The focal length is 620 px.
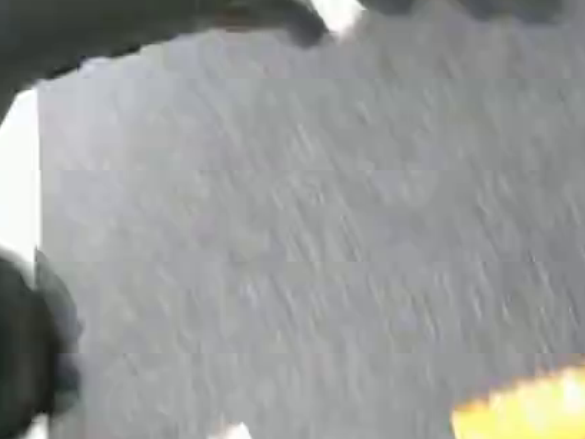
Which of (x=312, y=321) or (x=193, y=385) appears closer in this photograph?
(x=312, y=321)

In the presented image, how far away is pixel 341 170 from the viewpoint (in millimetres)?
939

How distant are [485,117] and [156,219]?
0.855 metres

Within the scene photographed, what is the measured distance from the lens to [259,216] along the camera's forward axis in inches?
43.29

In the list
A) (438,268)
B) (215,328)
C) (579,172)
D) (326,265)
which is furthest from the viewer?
(215,328)

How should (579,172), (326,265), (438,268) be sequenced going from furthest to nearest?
(326,265)
(438,268)
(579,172)

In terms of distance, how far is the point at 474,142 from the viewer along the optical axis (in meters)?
0.706

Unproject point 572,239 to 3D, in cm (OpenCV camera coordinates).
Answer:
(28.3, 2.0, 58.0)

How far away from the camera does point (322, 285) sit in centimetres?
94.8

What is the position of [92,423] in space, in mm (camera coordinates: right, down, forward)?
(-439, 463, 1500)

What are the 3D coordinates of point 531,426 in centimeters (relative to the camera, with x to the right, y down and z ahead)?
(25.0, 21.9, 60.8)

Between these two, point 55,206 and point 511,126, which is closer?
point 511,126

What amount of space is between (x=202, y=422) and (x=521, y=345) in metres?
0.728

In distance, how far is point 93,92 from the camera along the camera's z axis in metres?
1.635

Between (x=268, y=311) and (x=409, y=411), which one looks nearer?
(x=409, y=411)

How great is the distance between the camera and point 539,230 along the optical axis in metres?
0.617

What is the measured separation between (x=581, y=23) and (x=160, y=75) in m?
1.012

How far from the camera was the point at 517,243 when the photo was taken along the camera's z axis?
642 millimetres

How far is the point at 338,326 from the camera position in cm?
90.7

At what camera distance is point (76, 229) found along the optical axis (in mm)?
1635

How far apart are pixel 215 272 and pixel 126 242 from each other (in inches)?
14.49

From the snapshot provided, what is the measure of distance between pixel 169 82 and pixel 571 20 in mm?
958

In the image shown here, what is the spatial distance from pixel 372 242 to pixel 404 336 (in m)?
0.145
